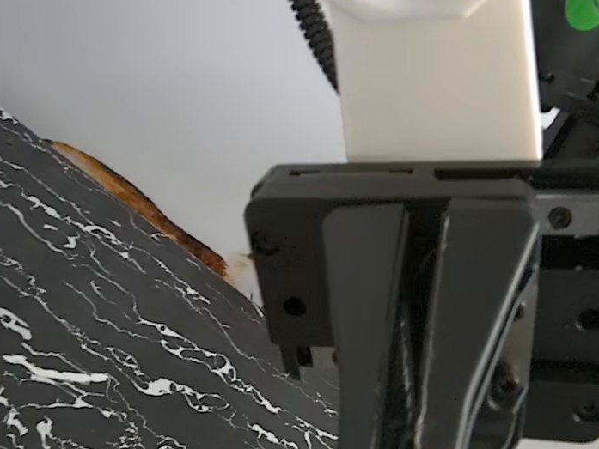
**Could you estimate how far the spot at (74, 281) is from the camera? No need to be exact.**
53 cm

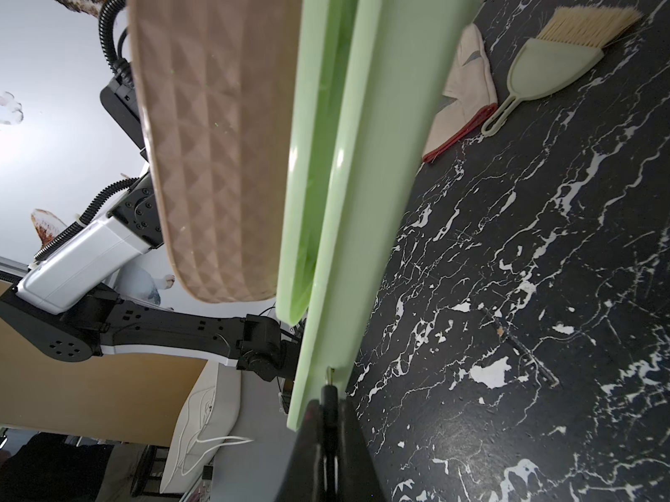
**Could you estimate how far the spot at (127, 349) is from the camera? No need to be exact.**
40 cm

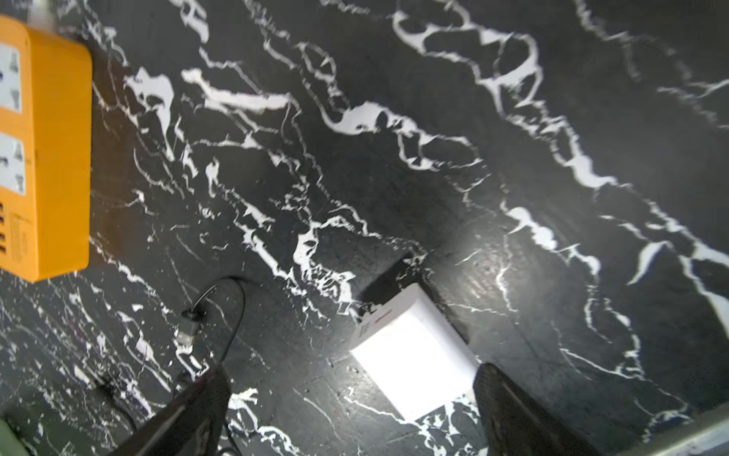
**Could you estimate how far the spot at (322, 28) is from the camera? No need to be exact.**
14 cm

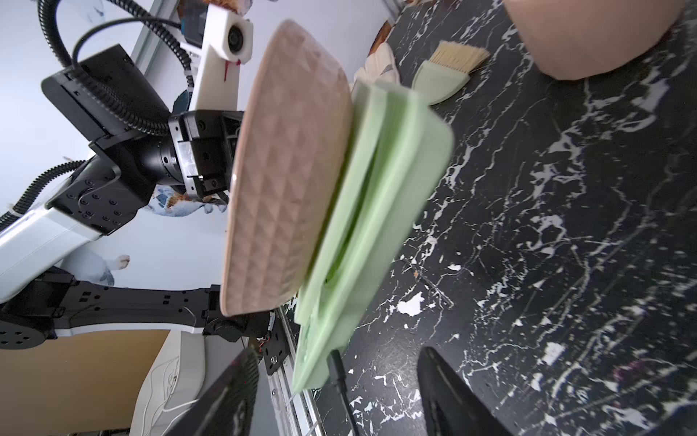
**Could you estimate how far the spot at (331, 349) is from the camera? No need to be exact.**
13 cm

